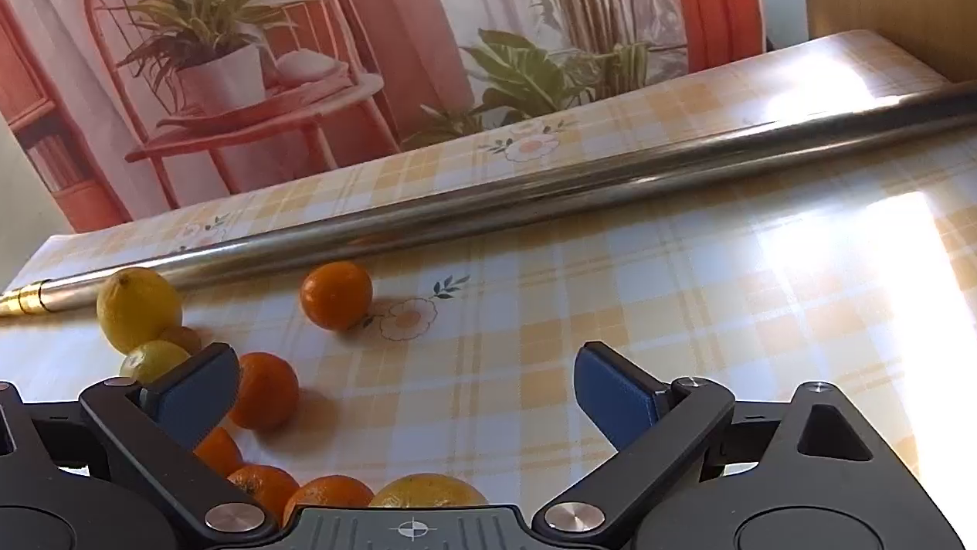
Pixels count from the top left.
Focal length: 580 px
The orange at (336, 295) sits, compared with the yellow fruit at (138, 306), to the right in the photo.
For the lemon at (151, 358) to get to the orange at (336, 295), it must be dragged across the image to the right.
